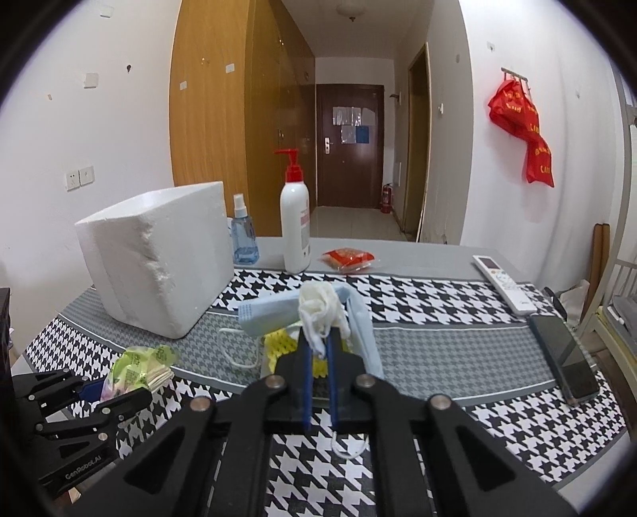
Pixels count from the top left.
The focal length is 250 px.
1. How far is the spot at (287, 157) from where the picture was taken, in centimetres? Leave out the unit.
212.4
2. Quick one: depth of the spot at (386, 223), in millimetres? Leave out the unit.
3117
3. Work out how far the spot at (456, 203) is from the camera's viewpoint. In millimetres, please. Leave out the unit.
1264
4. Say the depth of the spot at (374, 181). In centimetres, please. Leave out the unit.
359.8
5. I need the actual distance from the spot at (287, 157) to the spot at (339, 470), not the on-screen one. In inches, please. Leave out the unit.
92.6
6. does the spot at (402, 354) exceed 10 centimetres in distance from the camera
Yes
